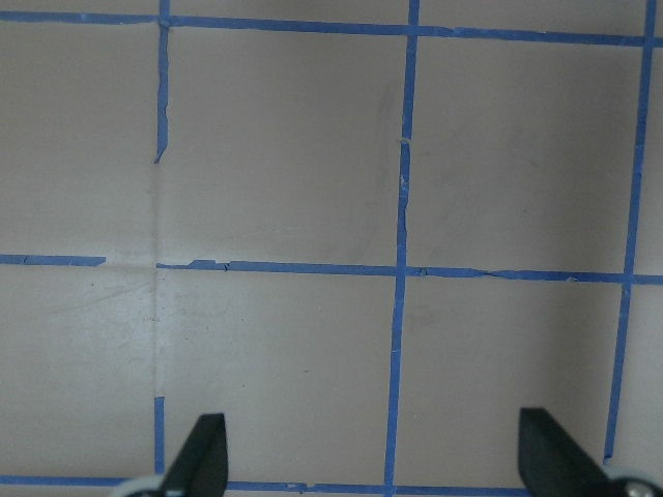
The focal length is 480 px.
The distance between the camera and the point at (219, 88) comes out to 47.5cm.
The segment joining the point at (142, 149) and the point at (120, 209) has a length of 6.5cm.
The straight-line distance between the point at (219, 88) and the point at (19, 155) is 21.2cm.
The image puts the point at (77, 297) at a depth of 49.3cm.
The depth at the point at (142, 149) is 48.0cm.
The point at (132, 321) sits 49.6cm from the camera.
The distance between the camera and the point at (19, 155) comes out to 47.8cm.
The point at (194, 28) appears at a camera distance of 46.9cm.
